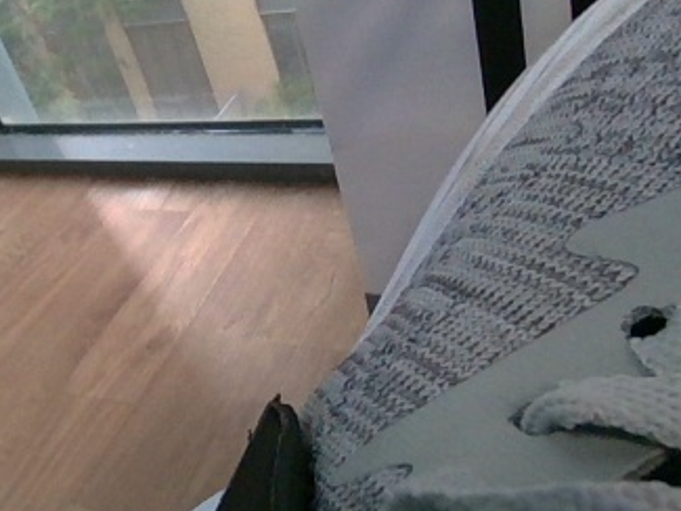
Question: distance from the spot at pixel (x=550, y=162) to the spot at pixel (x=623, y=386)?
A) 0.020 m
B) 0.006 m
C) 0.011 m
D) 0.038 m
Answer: D

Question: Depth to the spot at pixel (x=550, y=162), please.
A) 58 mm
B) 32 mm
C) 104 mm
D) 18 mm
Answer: C

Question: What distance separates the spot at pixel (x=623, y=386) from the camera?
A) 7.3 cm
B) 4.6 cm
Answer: A

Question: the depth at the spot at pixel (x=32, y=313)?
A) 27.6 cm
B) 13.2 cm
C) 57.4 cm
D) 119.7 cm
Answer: D

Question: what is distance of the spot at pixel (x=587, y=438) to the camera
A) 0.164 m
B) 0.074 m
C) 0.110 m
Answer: B

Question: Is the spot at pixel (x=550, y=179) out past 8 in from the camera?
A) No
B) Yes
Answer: A

